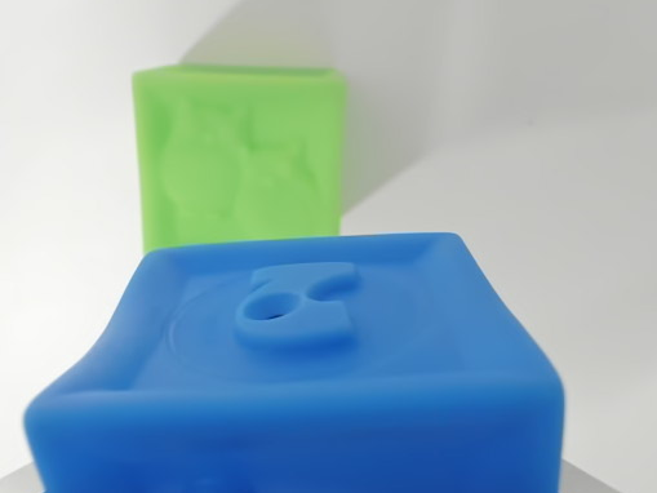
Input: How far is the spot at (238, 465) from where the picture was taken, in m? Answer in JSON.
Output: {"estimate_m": 0.071}
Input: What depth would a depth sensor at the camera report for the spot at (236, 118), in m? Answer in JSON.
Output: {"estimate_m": 0.171}
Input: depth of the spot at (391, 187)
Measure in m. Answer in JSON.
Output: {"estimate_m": 0.227}
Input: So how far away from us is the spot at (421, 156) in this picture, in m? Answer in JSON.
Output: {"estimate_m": 0.224}
